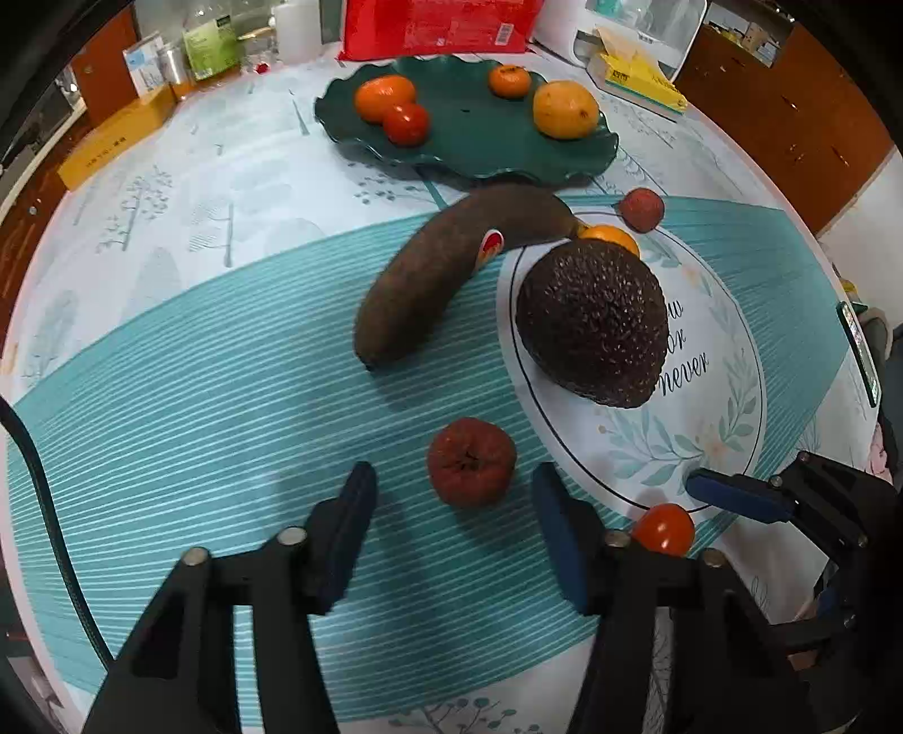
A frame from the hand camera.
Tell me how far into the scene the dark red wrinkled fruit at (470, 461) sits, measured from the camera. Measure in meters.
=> 0.111 m
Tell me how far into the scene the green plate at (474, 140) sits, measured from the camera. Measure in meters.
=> 0.208 m
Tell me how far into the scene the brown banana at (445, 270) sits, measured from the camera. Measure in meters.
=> 0.136 m
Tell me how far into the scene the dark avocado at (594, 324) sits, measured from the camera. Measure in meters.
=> 0.106 m
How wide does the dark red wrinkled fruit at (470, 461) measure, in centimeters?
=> 3.0 cm
